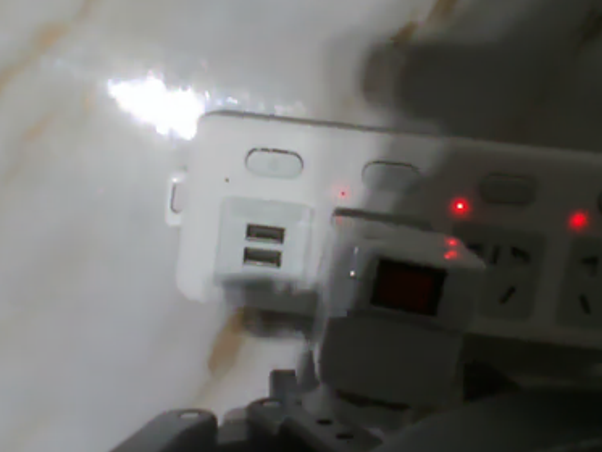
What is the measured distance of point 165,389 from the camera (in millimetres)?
303

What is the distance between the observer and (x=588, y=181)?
26.6cm

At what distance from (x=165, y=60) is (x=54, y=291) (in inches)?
4.08

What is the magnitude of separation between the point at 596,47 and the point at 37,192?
224 millimetres

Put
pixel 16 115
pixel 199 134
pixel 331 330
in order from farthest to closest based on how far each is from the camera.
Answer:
pixel 16 115 → pixel 199 134 → pixel 331 330

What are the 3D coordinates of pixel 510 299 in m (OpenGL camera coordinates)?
(0.076, -0.027, -0.273)

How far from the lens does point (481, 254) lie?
0.883ft

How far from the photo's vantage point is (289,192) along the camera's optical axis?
10.26 inches

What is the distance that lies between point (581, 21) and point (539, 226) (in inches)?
3.25

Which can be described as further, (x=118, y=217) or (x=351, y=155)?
(x=118, y=217)

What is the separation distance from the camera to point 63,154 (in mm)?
283

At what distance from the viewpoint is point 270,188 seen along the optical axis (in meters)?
0.260

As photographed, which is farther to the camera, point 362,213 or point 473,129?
point 473,129

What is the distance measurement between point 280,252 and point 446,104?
0.292ft

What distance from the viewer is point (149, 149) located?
28.4 centimetres

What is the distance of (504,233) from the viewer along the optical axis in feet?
0.879

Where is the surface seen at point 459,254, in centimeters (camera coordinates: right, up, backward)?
(4.6, -0.8, -21.4)

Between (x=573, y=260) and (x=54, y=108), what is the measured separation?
20.3 centimetres

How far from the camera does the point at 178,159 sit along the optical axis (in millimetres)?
286

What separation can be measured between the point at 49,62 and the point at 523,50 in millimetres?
182

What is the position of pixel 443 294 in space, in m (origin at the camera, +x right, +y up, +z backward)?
(0.039, -0.019, -0.206)

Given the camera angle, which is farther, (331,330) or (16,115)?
(16,115)

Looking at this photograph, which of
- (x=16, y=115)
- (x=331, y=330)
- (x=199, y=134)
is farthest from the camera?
(x=16, y=115)
